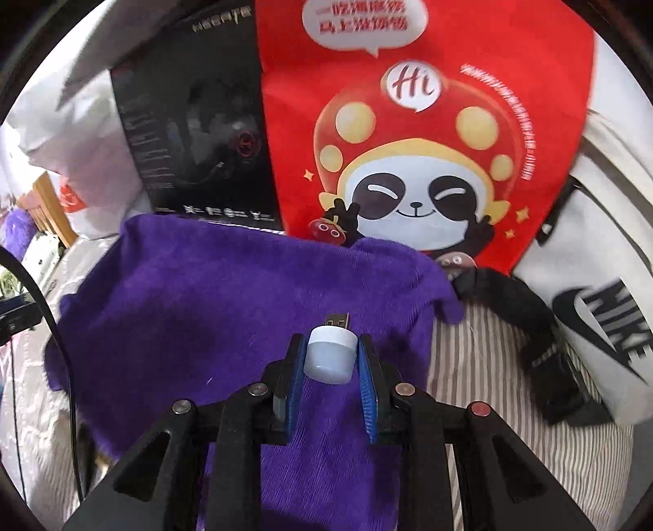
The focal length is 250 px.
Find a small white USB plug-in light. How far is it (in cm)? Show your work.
Location: (329, 362)
Edges: (308, 344), (356, 351)
Size in the image = sqrt((356 - 308)^2 + (351 - 344)^2) = 49 px
Real size: about 2.2 cm
Depth = focal length * real size / size in the image = 250 * 2.2 / 49 = 11.2 cm
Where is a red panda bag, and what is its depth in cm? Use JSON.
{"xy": [438, 117], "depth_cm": 12.2}
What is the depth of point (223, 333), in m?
0.178
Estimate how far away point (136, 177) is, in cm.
24.4
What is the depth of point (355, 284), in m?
0.185
